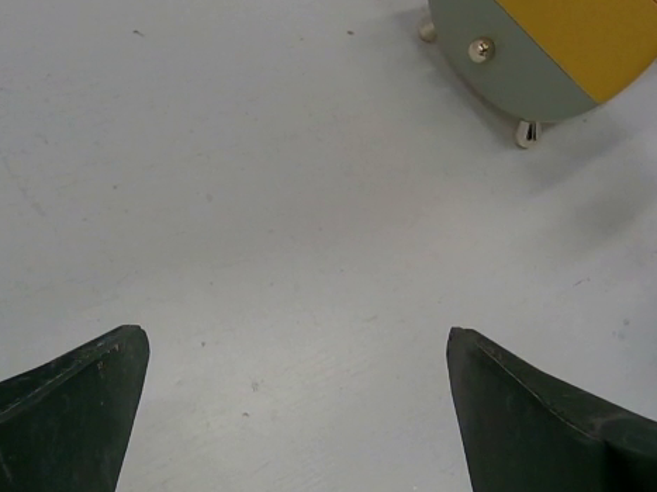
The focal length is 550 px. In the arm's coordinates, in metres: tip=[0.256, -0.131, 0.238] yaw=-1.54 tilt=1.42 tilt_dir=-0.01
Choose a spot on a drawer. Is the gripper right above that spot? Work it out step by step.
Drawer: pixel (588, 16)
Where the gripper would land: (212, 482)
Error right in the picture ≈ 0.233 m
Error up in the picture ≈ 0.318 m
Picture right, in the arm's axes = (cos(yaw), sin(yaw)) = (cos(-1.54), sin(-1.54)) = (0.031, -1.000)
Picture up, in the arm's axes = (-sin(yaw), cos(yaw)) = (1.000, 0.031)
Move = error right · picture right + error up · picture up = 0.233 · (0.031, -1.000) + 0.318 · (1.000, 0.031) = (0.325, -0.223) m
New position = tip + move = (0.256, -0.131) + (0.325, -0.223) = (0.581, -0.354) m
Distance to move = √(0.325² + (-0.223)²) = 0.394 m
Lined up (within 0.02 m)? 0.394 ≥ 0.02, so no
